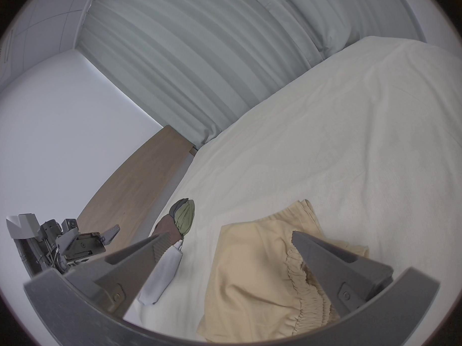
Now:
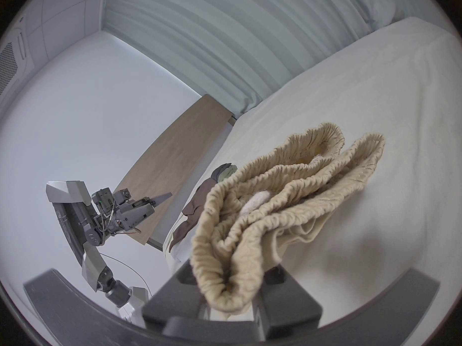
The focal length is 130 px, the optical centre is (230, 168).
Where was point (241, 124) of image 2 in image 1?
[200, 156]
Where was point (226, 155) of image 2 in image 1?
[185, 189]
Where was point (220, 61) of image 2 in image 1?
[181, 93]
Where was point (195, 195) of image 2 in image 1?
[154, 232]
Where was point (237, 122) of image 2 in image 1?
[197, 154]
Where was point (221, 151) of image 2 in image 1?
[181, 185]
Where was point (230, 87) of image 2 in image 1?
[190, 119]
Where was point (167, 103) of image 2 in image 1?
[127, 133]
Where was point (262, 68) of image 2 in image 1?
[220, 101]
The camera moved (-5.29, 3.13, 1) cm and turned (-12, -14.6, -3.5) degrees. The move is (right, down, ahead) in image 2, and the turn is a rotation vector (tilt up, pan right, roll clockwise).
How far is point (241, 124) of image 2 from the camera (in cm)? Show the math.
In image 1: (200, 156)
Lens distortion: small
Without the rotation = (200, 156) rotated by (12, 14.6, 3.5) degrees = (235, 127)
Disparity in x = 235 - 241 = -6 px, too small to triangulate
Depth ~ 111.7 cm
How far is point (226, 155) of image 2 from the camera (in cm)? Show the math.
In image 1: (185, 189)
Lens distortion: small
Without the rotation = (185, 189) rotated by (12, 14.6, 3.5) degrees = (220, 159)
Disparity in x = 220 - 226 = -6 px, too small to triangulate
Depth ~ 86.9 cm
